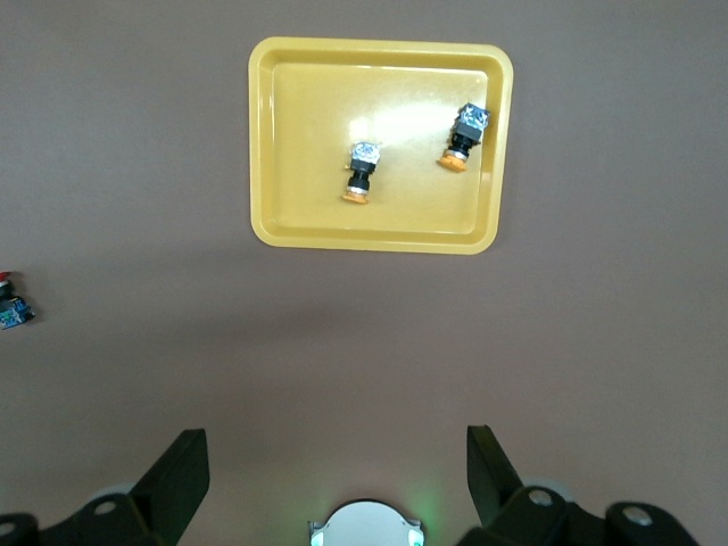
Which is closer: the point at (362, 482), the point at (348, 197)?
The point at (348, 197).
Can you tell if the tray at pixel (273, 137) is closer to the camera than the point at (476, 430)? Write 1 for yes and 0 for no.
0
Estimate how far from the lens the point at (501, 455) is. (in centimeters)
It's 12.5 cm away.
